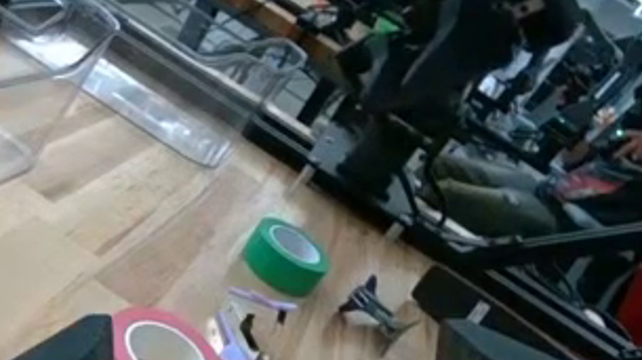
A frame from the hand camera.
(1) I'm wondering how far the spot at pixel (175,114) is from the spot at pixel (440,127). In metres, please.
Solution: That's roughly 0.264 m.
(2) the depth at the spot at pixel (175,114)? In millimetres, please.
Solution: Looks like 672 mm.
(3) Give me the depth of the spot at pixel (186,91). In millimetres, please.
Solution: The spot at pixel (186,91) sits about 741 mm away.
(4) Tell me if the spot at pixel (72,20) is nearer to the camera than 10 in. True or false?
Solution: false
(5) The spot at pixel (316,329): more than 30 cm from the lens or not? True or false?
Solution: true
